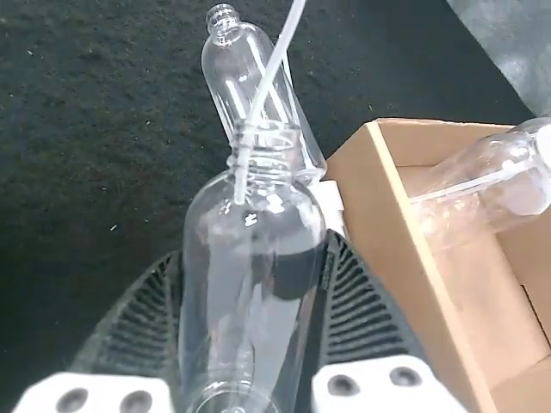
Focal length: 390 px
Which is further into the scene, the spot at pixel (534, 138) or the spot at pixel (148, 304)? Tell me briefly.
The spot at pixel (534, 138).

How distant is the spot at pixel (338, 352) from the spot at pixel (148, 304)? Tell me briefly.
About 50 mm apart.

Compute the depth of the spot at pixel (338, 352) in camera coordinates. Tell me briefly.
86 mm, roughly.

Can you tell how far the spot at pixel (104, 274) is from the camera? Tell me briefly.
About 159 mm from the camera.

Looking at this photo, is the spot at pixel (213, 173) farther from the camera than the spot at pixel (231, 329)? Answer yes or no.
Yes

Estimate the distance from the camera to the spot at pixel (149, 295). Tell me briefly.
Roughly 106 mm from the viewpoint.

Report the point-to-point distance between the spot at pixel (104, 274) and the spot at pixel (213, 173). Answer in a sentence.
I get 72 mm.

